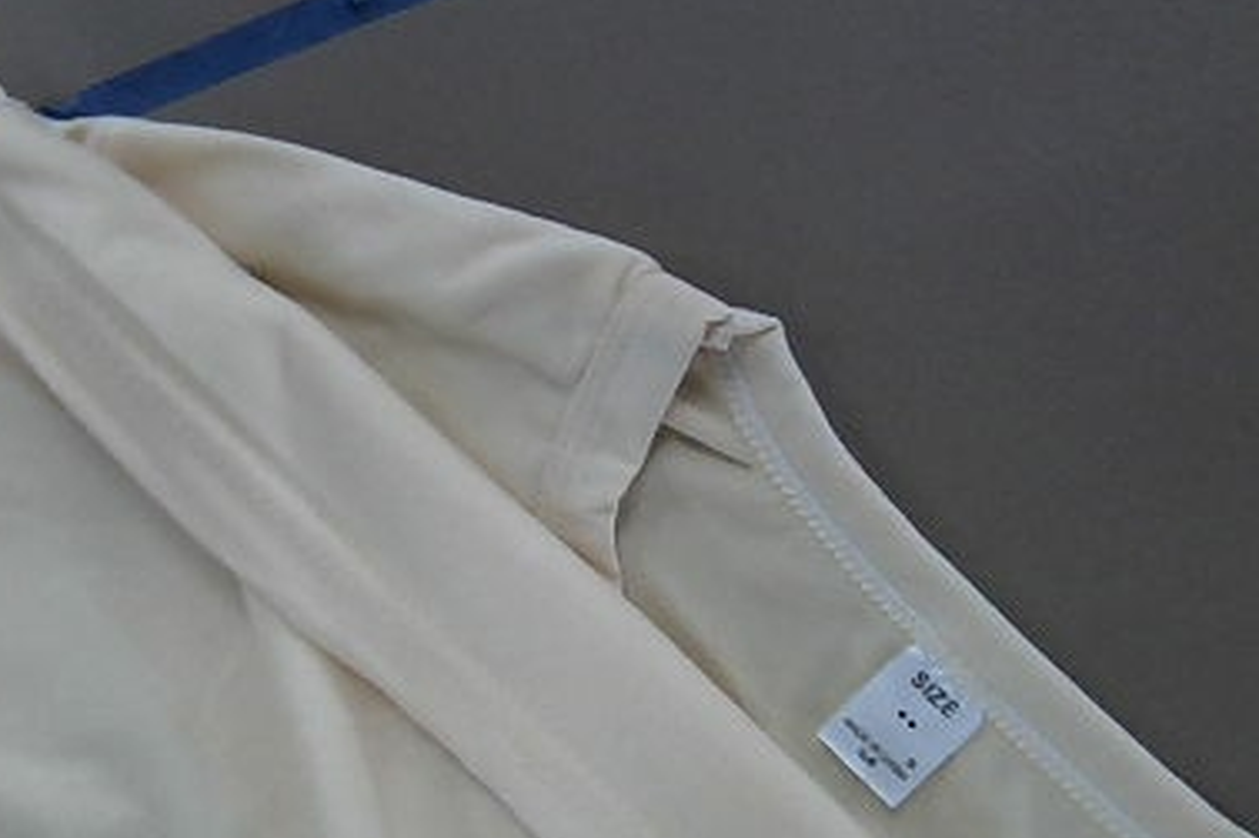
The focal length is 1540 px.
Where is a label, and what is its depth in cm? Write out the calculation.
Location: (910, 719)
Opposite edges: (856, 771), (948, 679)
Span in the image = √((948 − 856)² + (771 − 679)²) = 130 px
True span ≈ 2.4 cm
Depth = focal length × true span ÷ span in the image = 1540 × 2.4 ÷ 130 = 28.4 cm
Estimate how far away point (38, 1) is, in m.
0.342
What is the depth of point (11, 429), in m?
0.324
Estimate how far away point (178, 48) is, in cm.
33.4
